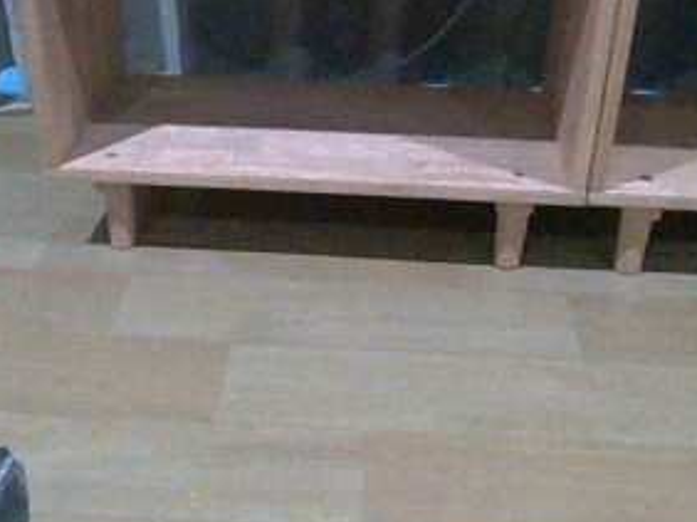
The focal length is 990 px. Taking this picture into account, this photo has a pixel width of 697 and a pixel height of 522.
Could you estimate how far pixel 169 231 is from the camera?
3.904 feet

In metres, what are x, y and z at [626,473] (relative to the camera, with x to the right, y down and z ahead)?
(0.242, 0.185, 0.860)

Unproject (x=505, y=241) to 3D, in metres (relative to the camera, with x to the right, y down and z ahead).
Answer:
(0.174, -0.022, 1.104)

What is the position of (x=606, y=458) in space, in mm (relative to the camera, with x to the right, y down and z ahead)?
(229, 175, 874)

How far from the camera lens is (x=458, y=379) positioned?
38.02 inches

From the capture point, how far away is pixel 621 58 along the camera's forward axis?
0.990 meters

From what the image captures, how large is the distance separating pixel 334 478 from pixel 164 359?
235 millimetres

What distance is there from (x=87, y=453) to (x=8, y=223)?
0.425m

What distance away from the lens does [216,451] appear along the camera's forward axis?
870 millimetres

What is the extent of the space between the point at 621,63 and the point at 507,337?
298 millimetres

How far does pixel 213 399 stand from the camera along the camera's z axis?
0.930 m

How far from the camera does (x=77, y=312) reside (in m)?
1.039

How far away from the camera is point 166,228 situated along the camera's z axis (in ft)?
3.921

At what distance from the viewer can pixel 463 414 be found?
92.3 centimetres

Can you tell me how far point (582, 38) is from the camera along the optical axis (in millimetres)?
1030

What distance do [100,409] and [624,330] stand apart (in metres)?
0.539

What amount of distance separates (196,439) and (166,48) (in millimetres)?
576
